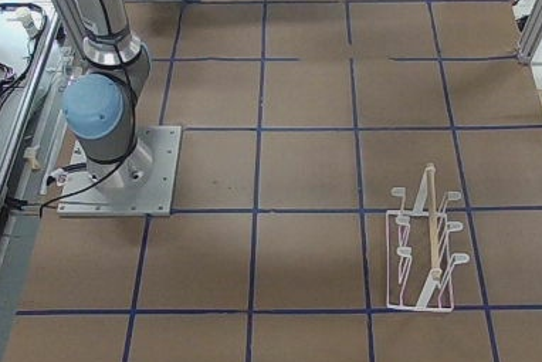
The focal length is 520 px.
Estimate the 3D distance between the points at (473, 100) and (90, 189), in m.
0.963
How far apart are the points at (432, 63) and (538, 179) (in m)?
0.434
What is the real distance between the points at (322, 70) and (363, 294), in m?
0.652
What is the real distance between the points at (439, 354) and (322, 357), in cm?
22.6
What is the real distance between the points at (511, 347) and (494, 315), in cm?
6.8
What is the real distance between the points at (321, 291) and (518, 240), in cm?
44.8
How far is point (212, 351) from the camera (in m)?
1.023
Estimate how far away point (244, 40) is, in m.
1.456
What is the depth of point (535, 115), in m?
1.313
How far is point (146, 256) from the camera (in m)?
1.127
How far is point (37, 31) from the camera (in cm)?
243.6
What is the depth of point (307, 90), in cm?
136.4
